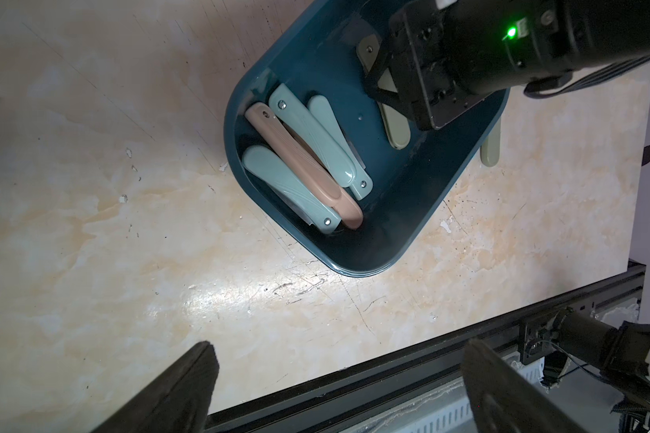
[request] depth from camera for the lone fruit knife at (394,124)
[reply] 253mm
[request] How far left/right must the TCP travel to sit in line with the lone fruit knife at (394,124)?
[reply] Right: 57mm
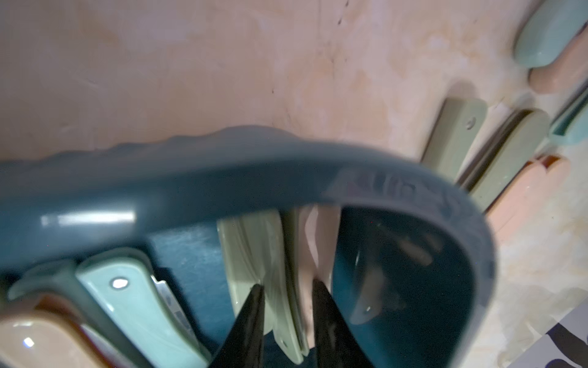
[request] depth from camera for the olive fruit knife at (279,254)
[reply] 89mm
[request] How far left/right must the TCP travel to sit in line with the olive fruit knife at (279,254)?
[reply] Left: 5mm
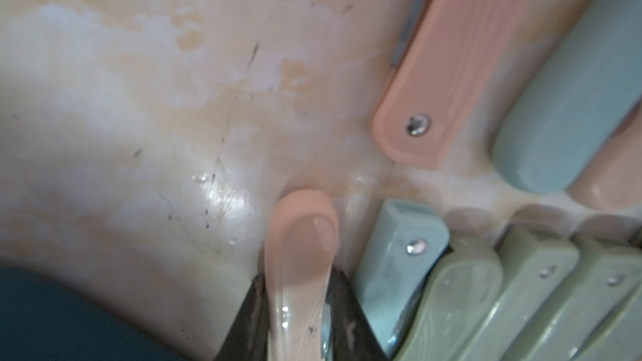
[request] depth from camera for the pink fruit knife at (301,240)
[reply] 81mm
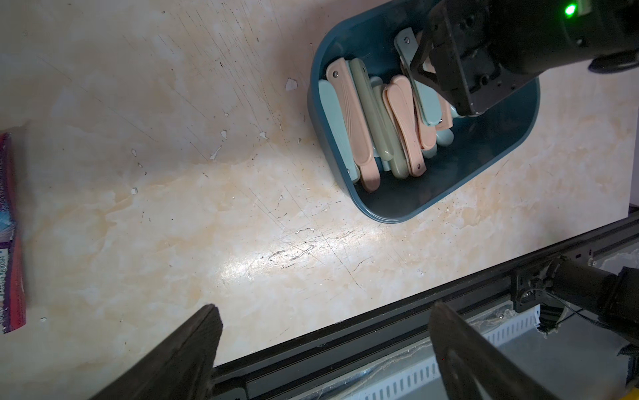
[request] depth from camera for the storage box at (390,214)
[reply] 205mm
